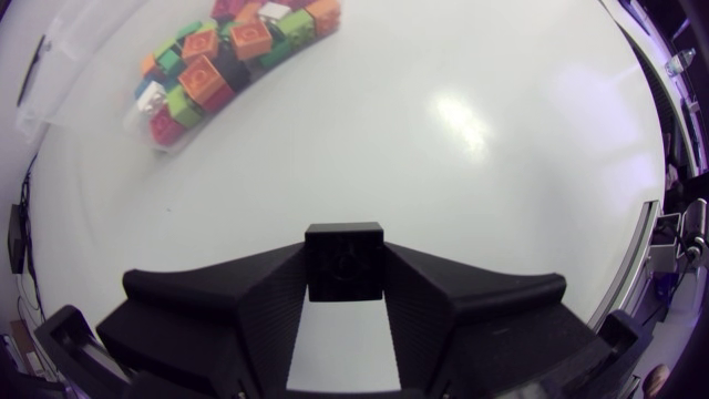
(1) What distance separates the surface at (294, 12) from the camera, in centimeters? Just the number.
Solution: 17.4
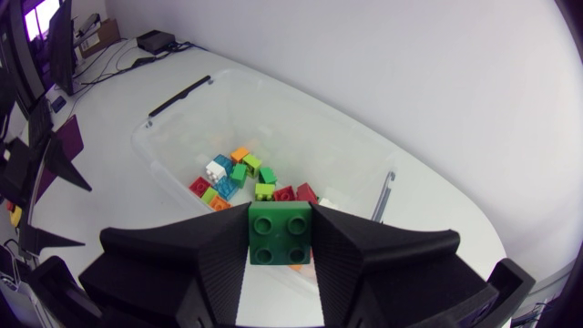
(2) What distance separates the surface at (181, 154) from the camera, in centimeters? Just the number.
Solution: 28.8
